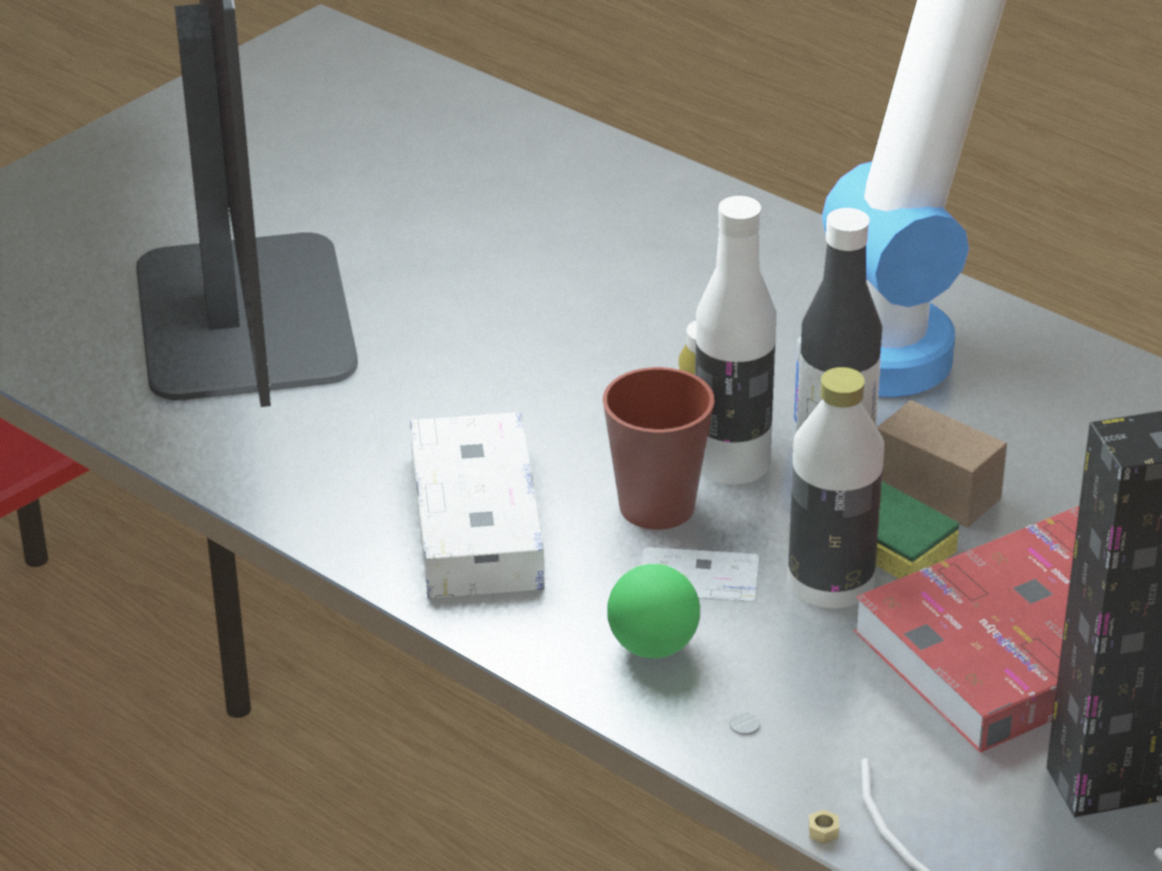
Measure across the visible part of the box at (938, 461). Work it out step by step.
True size: about 6.6 cm
Edges: (919, 501), (959, 422)
Apparent size = sqrt((959 - 919)^2 + (501 - 422)^2) = 89 px
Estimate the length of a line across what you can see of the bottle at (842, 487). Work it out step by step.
True size: about 6.2 cm
Edges: (792, 485), (880, 490)
Apparent size = sqrt((880 - 792)^2 + (490 - 485)^2) = 88 px
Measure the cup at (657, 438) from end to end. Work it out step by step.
True size: about 12.1 cm
Edges: (657, 367), (657, 528)
Apparent size = 528 - 367 = 161 px
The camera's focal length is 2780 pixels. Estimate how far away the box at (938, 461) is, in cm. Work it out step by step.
Depth = focal length * true size / apparent size = 2780 * 6.6 / 89 = 206.2 cm
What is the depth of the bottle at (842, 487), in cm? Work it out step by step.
Depth = focal length * true size / apparent size = 2780 * 6.2 / 88 = 195.9 cm
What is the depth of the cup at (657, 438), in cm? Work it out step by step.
Depth = focal length * true size / apparent size = 2780 * 12.1 / 161 = 208.9 cm
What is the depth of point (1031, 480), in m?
2.133
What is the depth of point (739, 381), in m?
2.075
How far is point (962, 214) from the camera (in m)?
3.940
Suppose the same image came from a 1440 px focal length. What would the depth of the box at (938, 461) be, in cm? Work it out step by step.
Depth = focal length * true size / apparent size = 1440 * 6.6 / 89 = 106.8 cm
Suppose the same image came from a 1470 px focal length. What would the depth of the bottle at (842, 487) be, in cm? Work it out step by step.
Depth = focal length * true size / apparent size = 1470 * 6.2 / 88 = 103.6 cm
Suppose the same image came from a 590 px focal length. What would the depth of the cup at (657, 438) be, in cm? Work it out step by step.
Depth = focal length * true size / apparent size = 590 * 12.1 / 161 = 44.3 cm
